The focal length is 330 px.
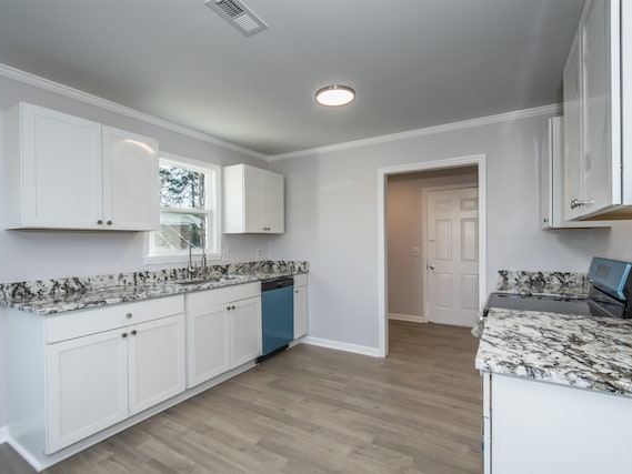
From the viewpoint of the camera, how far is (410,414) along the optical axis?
8.18 feet

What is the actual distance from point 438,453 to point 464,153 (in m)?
2.64

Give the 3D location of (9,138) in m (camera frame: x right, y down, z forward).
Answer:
(-2.01, -0.65, 2.12)

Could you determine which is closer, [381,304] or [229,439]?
[229,439]

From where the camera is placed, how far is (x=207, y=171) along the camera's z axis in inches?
146

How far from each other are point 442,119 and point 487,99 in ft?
1.61

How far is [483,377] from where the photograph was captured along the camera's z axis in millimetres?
1013

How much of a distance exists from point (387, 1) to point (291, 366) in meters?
3.15

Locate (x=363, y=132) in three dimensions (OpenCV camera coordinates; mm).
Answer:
(517, -1136, 3601)

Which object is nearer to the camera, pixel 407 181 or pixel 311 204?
pixel 311 204

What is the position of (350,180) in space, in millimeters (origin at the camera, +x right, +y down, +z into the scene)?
(410, -680, 3974)

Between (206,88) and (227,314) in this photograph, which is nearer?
(206,88)

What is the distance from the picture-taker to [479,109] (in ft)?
9.87

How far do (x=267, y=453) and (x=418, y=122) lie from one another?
3.10 meters

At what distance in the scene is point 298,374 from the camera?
10.6 feet

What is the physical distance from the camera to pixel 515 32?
6.19 feet

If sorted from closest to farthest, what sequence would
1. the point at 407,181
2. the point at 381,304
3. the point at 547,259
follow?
the point at 547,259
the point at 381,304
the point at 407,181

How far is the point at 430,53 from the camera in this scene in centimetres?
210

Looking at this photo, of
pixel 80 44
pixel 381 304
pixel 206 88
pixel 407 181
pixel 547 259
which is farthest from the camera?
pixel 407 181

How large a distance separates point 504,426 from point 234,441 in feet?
5.90

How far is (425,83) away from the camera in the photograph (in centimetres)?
249

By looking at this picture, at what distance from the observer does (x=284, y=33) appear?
1.88m

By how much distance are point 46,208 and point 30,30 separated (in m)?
1.02
